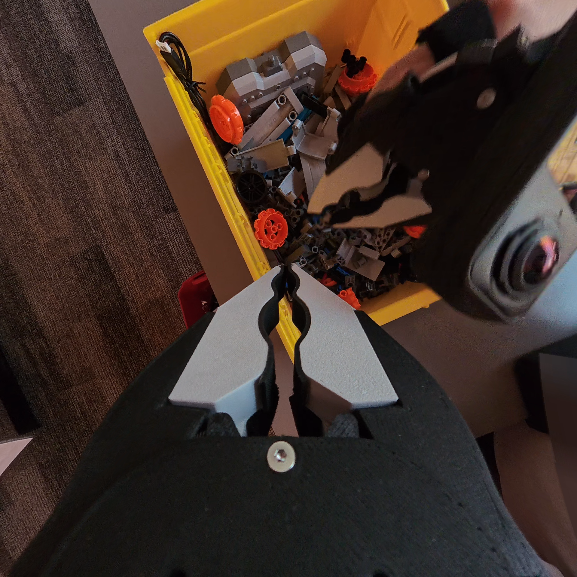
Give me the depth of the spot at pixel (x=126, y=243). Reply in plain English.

About 977 millimetres.

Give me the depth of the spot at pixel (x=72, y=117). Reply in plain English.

About 936 millimetres.

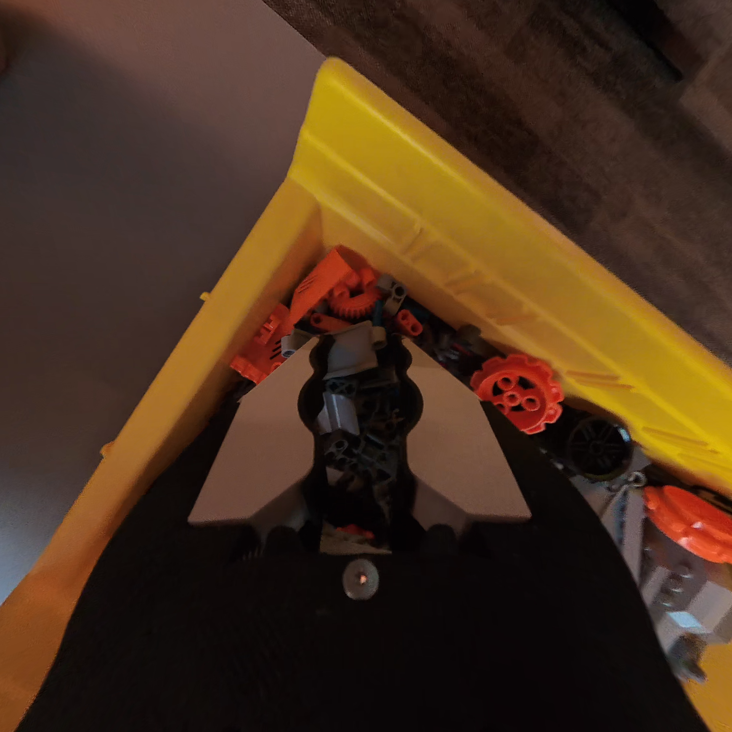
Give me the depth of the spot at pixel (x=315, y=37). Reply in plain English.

About 806 millimetres.

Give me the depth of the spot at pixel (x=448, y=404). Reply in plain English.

About 93 millimetres.

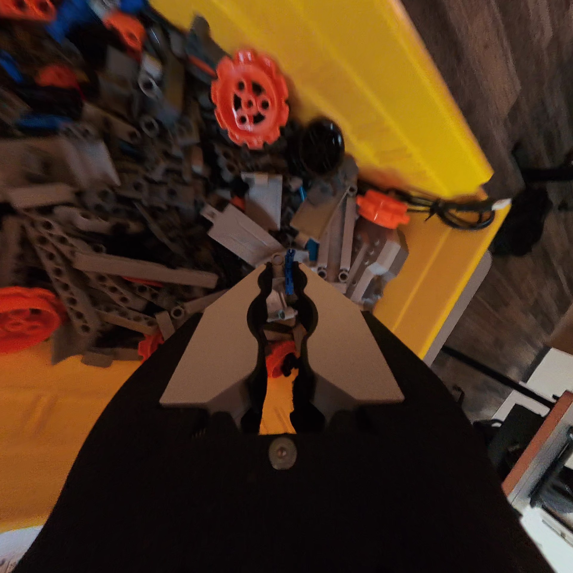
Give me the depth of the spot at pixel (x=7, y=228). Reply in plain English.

About 114 millimetres.

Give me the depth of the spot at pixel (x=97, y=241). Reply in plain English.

About 132 millimetres.

